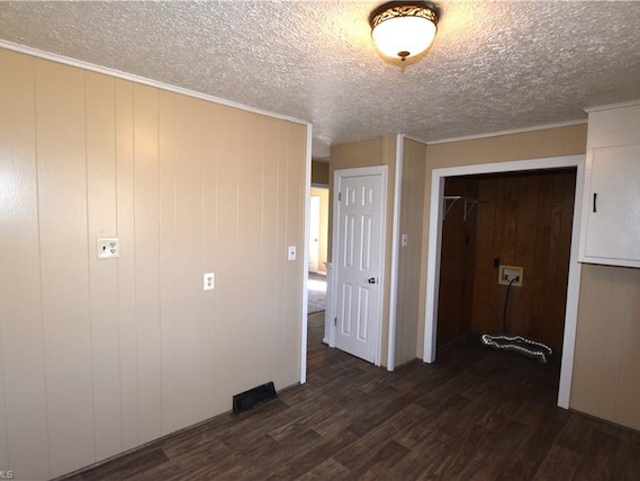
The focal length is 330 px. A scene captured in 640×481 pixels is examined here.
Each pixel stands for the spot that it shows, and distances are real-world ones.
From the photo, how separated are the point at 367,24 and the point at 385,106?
109 cm

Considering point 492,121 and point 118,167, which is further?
point 492,121

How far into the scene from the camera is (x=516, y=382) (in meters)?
3.28

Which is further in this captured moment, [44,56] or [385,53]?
[44,56]

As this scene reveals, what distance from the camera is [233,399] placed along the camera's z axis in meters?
2.70

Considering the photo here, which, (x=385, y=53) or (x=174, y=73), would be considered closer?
(x=385, y=53)

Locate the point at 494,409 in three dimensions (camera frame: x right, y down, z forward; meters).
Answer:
(1.49, 1.44, 2.80)

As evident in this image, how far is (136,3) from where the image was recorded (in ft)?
4.45

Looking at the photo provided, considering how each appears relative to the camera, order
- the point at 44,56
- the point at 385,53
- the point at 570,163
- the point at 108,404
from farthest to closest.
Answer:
the point at 570,163 > the point at 108,404 > the point at 44,56 > the point at 385,53

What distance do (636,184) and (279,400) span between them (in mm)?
3136

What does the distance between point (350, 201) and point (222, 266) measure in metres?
1.77

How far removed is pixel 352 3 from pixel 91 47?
138 centimetres

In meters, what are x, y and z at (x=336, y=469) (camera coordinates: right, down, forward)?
(0.11, 1.45, 2.11)

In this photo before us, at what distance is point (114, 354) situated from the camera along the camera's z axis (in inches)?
84.0

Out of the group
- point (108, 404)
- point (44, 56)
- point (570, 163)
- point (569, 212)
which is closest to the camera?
point (44, 56)

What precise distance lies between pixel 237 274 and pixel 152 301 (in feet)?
2.10

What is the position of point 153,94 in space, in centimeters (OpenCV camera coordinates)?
(-108, -95, 217)

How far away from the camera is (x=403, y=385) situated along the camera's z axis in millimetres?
3189

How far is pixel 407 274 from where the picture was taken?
11.8 feet

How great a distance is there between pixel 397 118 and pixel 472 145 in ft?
3.34

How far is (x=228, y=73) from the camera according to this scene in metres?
2.00

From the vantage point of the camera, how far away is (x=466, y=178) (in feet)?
14.3

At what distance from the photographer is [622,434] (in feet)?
8.11
